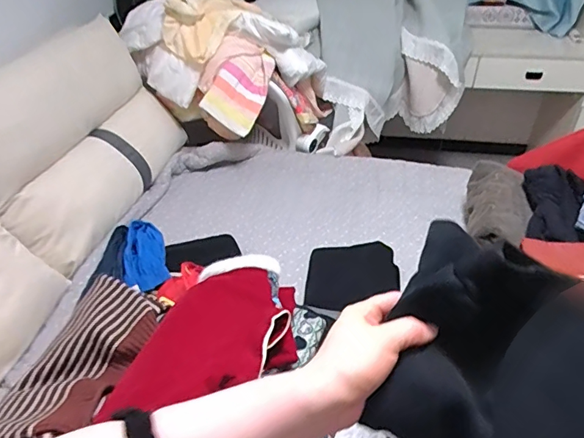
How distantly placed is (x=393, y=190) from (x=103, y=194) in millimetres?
1039

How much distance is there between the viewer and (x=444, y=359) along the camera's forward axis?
0.392 meters

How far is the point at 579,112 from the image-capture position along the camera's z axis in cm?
228.3

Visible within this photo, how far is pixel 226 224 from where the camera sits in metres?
1.670

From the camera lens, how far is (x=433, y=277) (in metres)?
0.391

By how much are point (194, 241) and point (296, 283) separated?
0.354 metres

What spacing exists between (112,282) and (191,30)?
113.7cm

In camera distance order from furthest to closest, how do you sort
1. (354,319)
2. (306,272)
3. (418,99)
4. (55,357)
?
(418,99) → (306,272) → (55,357) → (354,319)

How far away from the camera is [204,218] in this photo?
1.687 meters

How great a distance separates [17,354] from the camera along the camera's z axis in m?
1.172

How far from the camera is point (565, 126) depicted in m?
2.369

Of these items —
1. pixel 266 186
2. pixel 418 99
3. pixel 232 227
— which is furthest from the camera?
pixel 418 99

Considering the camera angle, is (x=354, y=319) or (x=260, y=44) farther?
(x=260, y=44)

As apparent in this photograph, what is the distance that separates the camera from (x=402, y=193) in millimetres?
1811

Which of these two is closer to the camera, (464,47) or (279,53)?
(279,53)

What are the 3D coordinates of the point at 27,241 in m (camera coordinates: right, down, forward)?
(-0.774, 0.067, 1.387)

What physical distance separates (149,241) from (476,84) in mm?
1737

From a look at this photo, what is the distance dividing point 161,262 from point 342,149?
3.234ft

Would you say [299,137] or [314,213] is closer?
[314,213]

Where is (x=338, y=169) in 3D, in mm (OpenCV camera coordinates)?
(192, -203, 1935)

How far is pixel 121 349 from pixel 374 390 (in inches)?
24.99

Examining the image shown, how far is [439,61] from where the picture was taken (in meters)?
2.017

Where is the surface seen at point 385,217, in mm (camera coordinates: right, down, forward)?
(338, -6, 1716)
